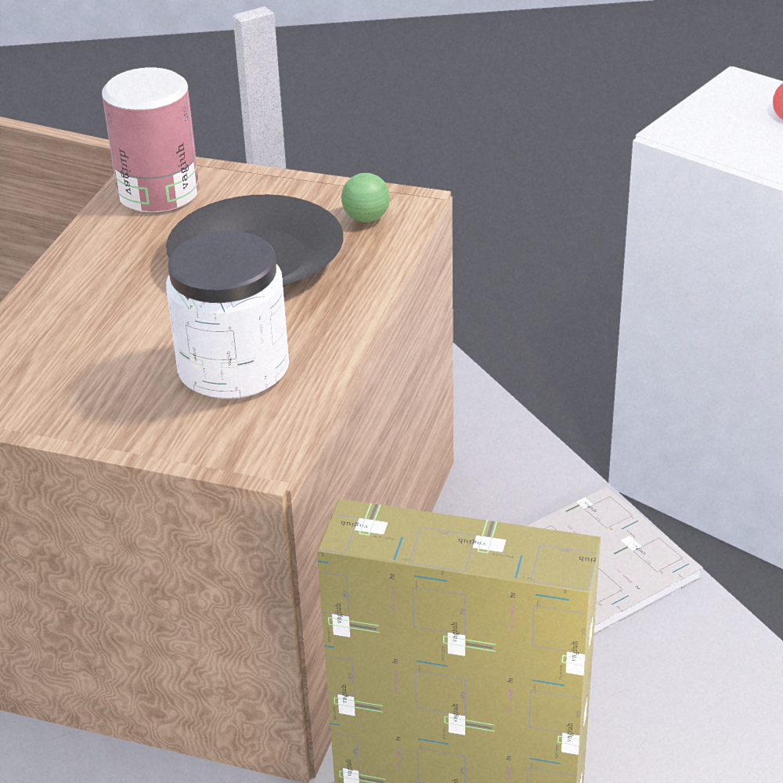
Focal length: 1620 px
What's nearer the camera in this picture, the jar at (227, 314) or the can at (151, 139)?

Should be the jar.

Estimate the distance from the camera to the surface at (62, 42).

Roughly 432 centimetres from the viewpoint.

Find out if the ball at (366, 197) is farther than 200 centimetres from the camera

no

